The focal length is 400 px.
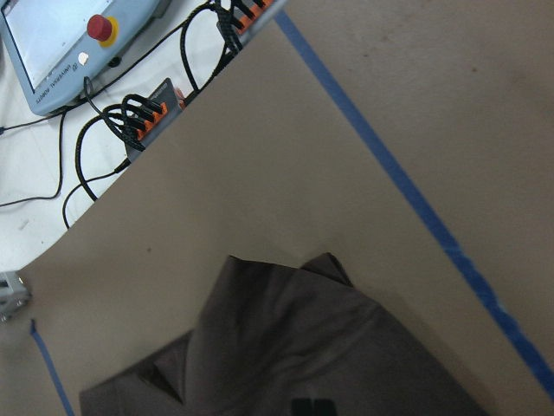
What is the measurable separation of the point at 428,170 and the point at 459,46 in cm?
8.3

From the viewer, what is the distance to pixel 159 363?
36.0 cm

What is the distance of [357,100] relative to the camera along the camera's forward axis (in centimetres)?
29.0

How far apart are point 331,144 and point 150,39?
0.323 meters

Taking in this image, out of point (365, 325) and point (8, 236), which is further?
point (8, 236)

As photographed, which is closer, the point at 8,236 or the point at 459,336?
the point at 459,336

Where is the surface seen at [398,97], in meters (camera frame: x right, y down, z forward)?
(0.084, -0.076, 0.278)

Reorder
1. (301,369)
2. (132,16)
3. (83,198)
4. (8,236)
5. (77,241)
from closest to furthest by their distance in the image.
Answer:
(301,369), (77,241), (132,16), (83,198), (8,236)

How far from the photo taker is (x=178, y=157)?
0.357 meters

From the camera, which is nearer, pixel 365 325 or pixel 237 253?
pixel 365 325

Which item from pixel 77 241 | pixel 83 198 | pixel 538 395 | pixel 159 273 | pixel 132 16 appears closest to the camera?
pixel 538 395

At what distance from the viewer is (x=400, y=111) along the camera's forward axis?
27.7cm

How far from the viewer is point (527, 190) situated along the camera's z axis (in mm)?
244

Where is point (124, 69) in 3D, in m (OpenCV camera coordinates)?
(-0.199, -0.177, 0.516)

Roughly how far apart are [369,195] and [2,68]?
2.161 ft

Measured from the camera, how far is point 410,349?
270mm

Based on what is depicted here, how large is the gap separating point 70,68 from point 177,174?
0.965 feet

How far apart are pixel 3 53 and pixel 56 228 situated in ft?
1.024

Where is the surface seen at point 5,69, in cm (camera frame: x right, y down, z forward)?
(-43.7, -22.0, 63.9)

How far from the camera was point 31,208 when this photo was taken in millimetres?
601

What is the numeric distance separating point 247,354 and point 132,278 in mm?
135

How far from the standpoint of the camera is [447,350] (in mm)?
261

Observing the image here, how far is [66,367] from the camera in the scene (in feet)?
1.350
